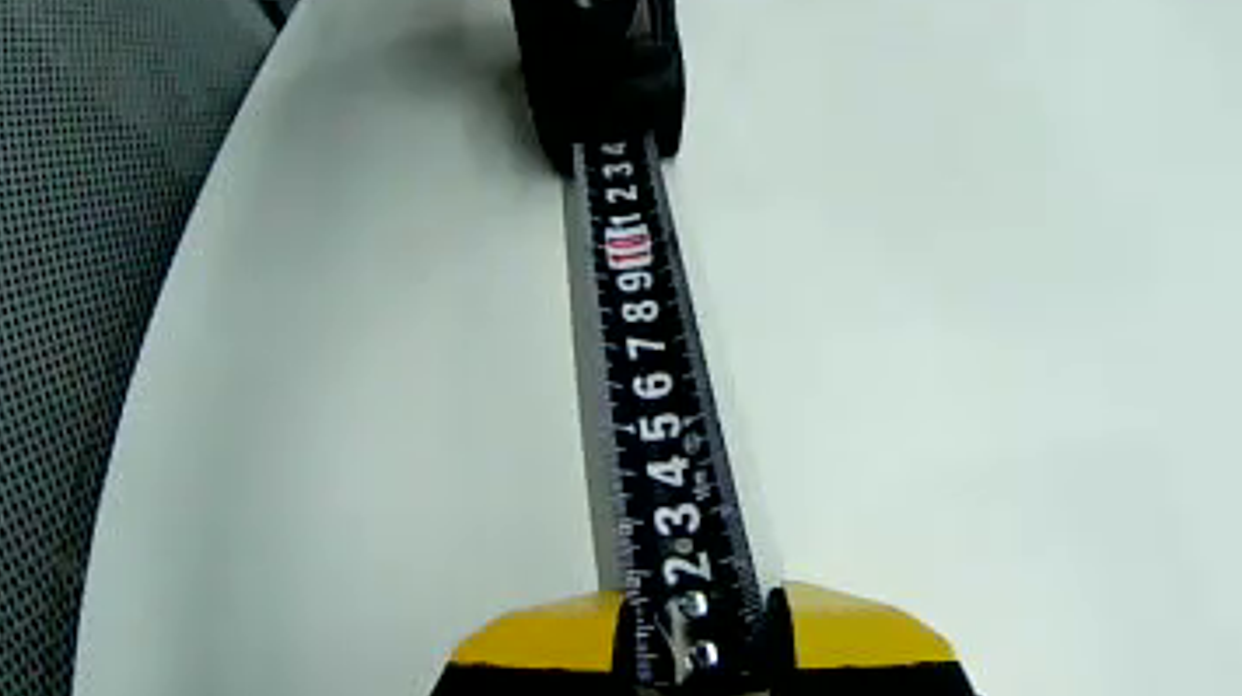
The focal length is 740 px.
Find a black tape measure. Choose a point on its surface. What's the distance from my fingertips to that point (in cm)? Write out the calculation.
Where the fingertips would meet: pixel (706, 584), depth ≈ 12.5 cm
Black tape measure: pixel (648, 403), depth ≈ 14.8 cm
Ahead = object depth − fingertip depth = 14.8 − 12.5 = 2.3 cm
Right of the fingertips ≈ -1.1 cm
Down from the fingertips ≈ -3.0 cm
Total distance = √(ahead² + right² + down²) = √(2.3² + (-1.1)² + (-3.0)²) = 3.9 cm
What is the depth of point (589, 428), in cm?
15.4
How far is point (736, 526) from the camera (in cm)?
12.8
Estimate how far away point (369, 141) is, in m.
0.234
